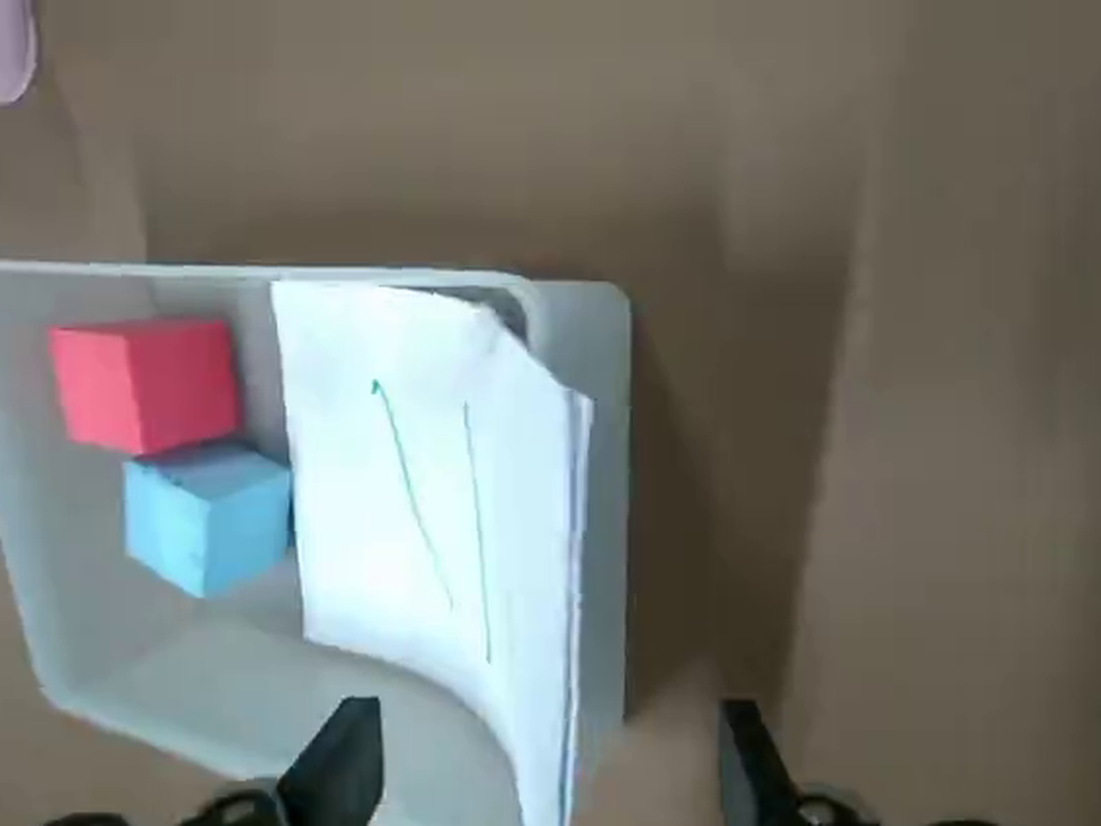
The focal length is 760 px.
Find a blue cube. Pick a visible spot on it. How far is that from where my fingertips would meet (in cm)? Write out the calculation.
Where the fingertips would meet: at (552, 725), depth ~ 15.6 cm
Blue cube: at (209, 506), depth ~ 38.0 cm
Forward = object depth - fingertip depth = 38.0 - 15.6 = 22.4 cm
Right of the fingertips ~ -18.5 cm
Down from the fingertips ~ -3.7 cm
Total distance = sqrt(forward**2 + right**2 + down**2) = sqrt(22.4**2 + (-18.5)**2 + (-3.7)**2) = 29.3 cm
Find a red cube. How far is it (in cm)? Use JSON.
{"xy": [149, 385], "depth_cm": 38.1}
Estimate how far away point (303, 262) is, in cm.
38.7
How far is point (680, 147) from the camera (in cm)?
29.5
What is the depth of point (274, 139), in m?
0.374
